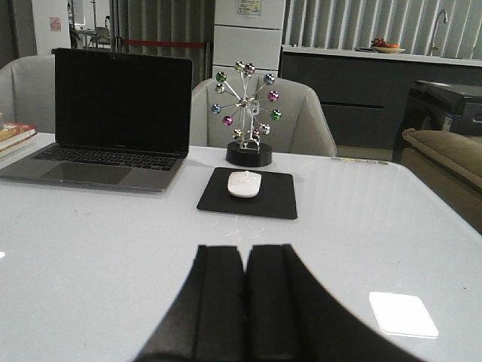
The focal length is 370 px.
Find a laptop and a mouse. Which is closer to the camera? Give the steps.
Laptop: at (114, 120), depth ≈ 81.5 cm
Mouse: at (244, 184), depth ≈ 63.5 cm
Compare the depths: 63.5 < 81.5
Answer: mouse
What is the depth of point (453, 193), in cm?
126.2
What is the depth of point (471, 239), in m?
0.564
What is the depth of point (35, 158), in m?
0.729
